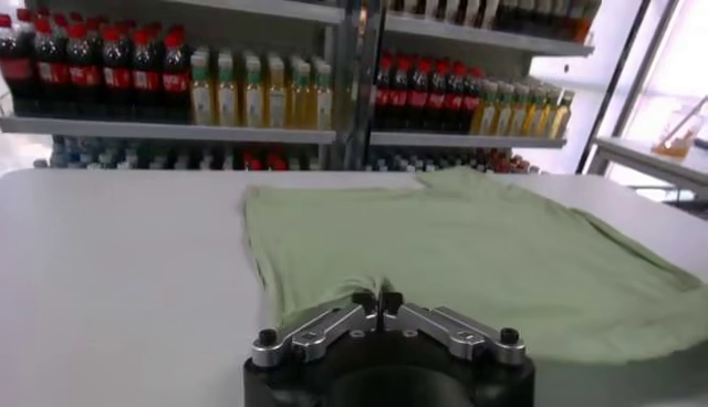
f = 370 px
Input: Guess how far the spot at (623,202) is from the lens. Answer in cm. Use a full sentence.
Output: In camera coordinates, the spot at (623,202) has a depth of 73.0 centimeters.
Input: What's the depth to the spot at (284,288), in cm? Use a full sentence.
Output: The distance between the lens and the spot at (284,288) is 36.6 centimeters.
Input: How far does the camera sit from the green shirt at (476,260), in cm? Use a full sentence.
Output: The distance between the lens and the green shirt at (476,260) is 45.9 centimeters.
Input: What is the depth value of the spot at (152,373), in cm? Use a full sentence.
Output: The depth of the spot at (152,373) is 26.6 centimeters.
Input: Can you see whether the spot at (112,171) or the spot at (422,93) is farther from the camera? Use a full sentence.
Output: For the spot at (112,171) versus the spot at (422,93), the deeper object is the spot at (422,93).
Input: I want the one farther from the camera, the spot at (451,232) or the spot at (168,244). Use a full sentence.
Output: Of the two, the spot at (451,232) and the spot at (168,244), the farther is the spot at (451,232).
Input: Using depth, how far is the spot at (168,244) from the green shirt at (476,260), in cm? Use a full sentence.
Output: From the spot at (168,244) to the green shirt at (476,260) it is 36.6 centimeters.
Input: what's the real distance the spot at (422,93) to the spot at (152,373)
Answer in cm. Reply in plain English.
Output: Straight-line distance, the spot at (422,93) to the spot at (152,373): 115.8 centimeters.
